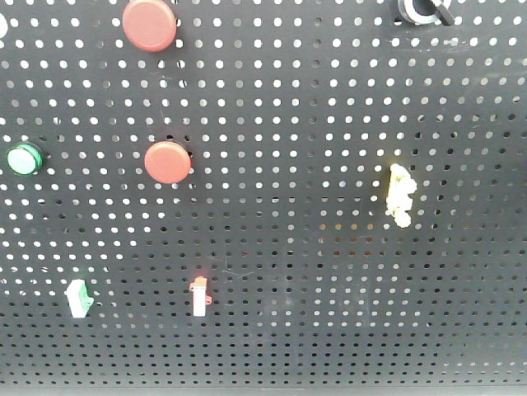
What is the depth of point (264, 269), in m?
0.427
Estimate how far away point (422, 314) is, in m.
0.452
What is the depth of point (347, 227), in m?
0.404
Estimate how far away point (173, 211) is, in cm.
39.2
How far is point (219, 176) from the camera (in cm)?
37.9
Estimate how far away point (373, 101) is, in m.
0.348
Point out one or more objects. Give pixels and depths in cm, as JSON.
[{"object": "yellow toggle handle", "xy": [403, 184], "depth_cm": 34.4}, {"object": "black perforated pegboard panel", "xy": [292, 118], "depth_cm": 35.3}, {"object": "green round push button", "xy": [23, 158], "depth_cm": 35.2}]
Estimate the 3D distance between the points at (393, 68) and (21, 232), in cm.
38.1
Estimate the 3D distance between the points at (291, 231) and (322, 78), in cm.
15.0
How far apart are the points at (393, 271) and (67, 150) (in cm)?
34.2
